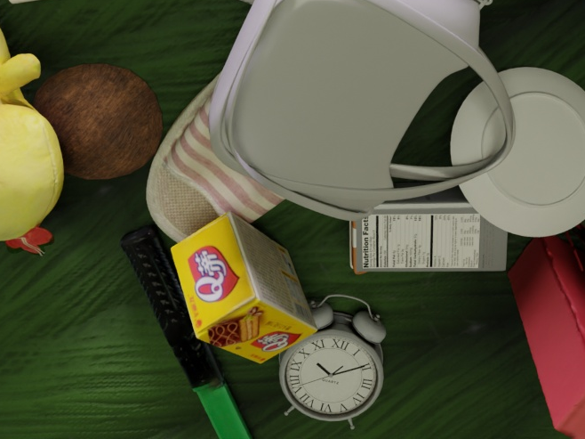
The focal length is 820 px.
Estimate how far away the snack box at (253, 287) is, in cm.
65.9
